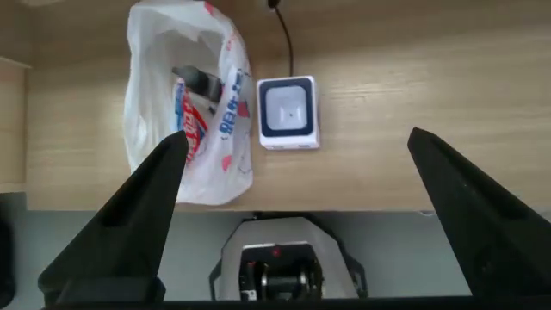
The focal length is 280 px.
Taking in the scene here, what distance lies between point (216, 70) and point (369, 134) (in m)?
0.305

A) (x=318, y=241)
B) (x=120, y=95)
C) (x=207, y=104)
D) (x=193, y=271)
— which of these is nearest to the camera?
(x=207, y=104)

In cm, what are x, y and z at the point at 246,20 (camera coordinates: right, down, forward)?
(-5.5, -25.6, 53.3)

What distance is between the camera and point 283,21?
51.4 centimetres

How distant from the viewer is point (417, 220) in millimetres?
1127

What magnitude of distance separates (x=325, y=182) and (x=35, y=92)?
27.22 inches

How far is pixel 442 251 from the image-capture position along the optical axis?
1.103 m

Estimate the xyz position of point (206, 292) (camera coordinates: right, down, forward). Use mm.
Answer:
(-318, 642, 1268)

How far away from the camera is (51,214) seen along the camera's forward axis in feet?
4.938

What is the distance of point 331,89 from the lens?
48.7cm

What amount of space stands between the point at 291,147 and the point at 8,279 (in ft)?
6.301

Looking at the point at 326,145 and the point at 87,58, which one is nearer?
the point at 326,145

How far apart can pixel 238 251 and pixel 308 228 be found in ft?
0.953

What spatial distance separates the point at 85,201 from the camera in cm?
58.1

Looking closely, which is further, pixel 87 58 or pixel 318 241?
pixel 318 241

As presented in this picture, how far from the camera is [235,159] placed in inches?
18.38

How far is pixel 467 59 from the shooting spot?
441 millimetres

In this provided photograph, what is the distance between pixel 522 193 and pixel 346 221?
31.66 inches

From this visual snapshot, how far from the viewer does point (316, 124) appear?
433mm

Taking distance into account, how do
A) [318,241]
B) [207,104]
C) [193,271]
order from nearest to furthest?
[207,104], [318,241], [193,271]

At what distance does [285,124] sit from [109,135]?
39.1 cm

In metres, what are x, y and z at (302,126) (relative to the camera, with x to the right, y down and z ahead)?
(0.043, -0.042, 0.435)

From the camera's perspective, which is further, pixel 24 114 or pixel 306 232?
pixel 306 232
